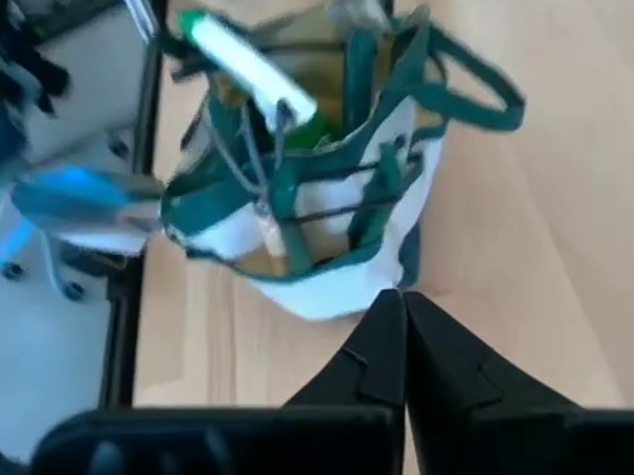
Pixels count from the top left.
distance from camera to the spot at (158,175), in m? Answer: 0.480 m
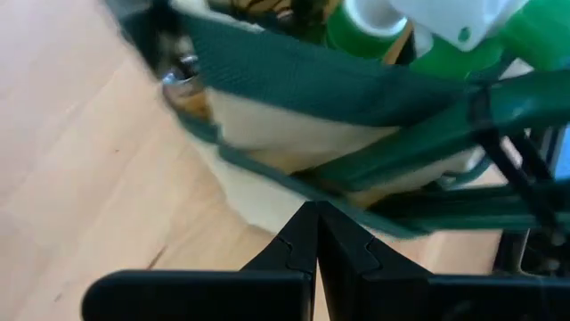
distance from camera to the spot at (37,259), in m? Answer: 0.180 m
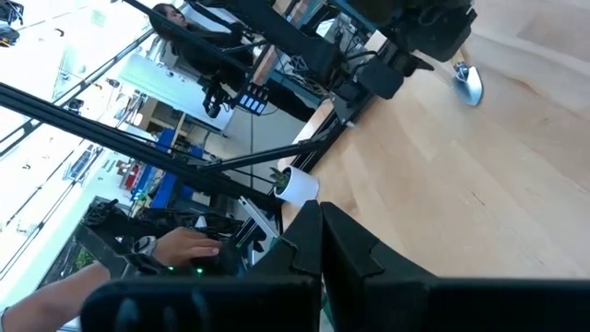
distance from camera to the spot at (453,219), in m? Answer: 0.358 m
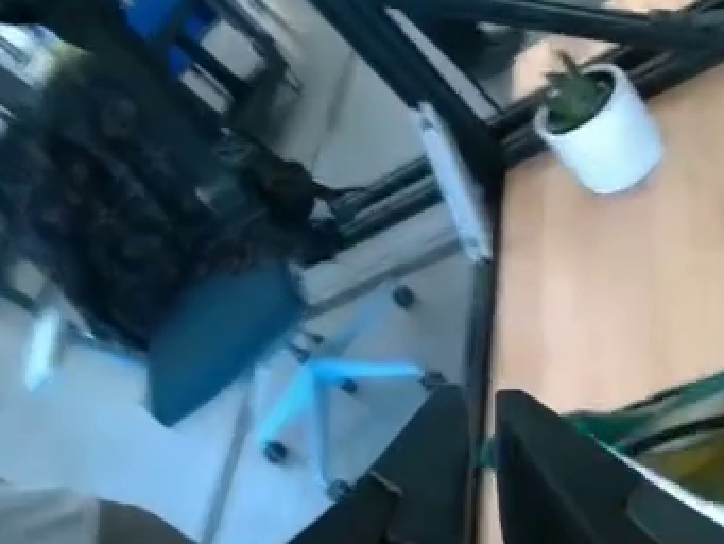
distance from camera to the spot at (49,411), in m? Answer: 3.897 m
